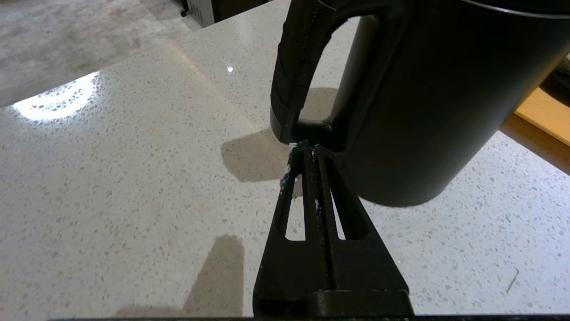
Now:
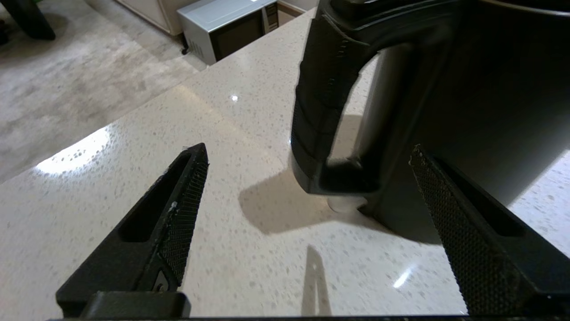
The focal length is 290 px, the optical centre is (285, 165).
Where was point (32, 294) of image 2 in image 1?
[25, 207]
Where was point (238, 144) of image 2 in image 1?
[227, 101]
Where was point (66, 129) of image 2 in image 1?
[53, 77]
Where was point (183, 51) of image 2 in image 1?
[183, 13]
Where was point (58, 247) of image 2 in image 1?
[50, 171]
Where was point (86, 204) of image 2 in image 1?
[78, 138]
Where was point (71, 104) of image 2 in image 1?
[60, 52]
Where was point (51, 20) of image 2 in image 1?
out of view
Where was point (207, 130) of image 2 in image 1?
[199, 85]
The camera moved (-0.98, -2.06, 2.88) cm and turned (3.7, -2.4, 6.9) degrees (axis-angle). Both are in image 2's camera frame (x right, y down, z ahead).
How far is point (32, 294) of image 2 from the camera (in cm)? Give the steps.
Match in image 1: (25, 207)
Lens distortion: small
Corrected for the turn = (25, 207) rotated by (-3.7, 2.4, -6.9) degrees = (50, 254)
Shift in y = 254 - 294 = -40 px
Pixels from centre = 254 - 165 = 89 px
Depth = (focal length * move down - pixels from centre * move ahead) / shift = (290 * (-2.06) - 89 * 2.88) / (-40) = (-597.4 - 256.32) / (-40) = -853.72 / (-40) = 21.3 cm
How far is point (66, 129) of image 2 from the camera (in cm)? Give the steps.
Match in image 1: (53, 77)
Lens distortion: small
Corrected for the turn = (53, 77) rotated by (-3.7, 2.4, -6.9) degrees = (68, 126)
Shift in y = 126 - 129 = -3 px, too small to triangulate
Depth: about 145.4 cm
